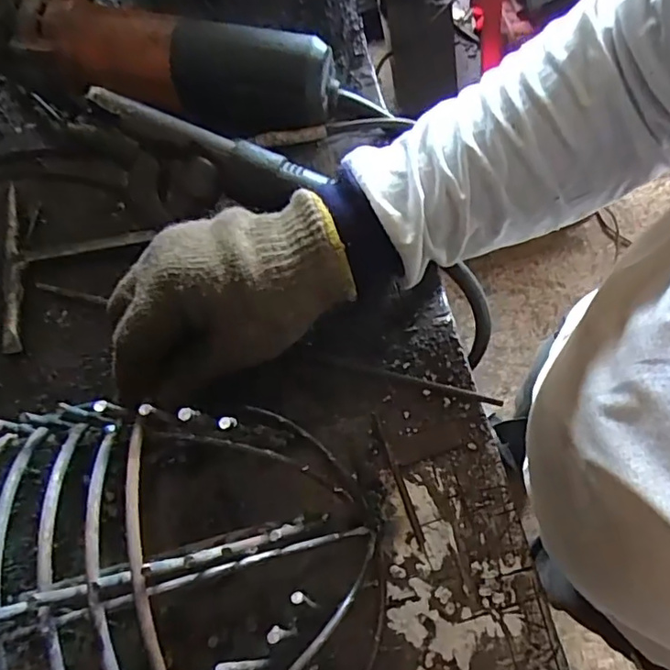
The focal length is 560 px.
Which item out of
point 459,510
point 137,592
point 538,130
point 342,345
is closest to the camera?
point 137,592

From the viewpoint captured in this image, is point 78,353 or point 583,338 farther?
point 78,353

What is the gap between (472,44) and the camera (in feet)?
5.064

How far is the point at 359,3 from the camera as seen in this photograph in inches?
63.25

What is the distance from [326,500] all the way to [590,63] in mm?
288

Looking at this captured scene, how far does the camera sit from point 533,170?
302 mm

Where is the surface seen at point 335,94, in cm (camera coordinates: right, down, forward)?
(0.5, -17.8, 43.4)

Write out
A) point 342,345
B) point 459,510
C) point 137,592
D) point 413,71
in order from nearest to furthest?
point 137,592 → point 459,510 → point 342,345 → point 413,71

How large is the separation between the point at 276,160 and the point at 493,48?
3.972 feet

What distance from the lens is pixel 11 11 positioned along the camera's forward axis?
0.416 meters

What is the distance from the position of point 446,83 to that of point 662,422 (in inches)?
56.90

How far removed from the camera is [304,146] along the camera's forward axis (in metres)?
0.445

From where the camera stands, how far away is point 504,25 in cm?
133.9

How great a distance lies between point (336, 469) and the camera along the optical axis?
36.1 cm

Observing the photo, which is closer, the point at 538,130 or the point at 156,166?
the point at 538,130

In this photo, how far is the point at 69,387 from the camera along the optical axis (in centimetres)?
40.6

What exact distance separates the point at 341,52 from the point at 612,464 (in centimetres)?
38.5

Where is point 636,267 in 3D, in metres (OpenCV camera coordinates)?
(0.174, -0.039, 0.304)

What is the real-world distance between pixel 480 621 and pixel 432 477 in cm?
8.8

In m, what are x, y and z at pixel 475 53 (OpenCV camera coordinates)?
(0.398, -0.771, 1.554)

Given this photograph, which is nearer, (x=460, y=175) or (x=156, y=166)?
(x=460, y=175)

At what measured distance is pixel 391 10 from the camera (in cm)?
127.2

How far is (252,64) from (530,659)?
42.0 centimetres
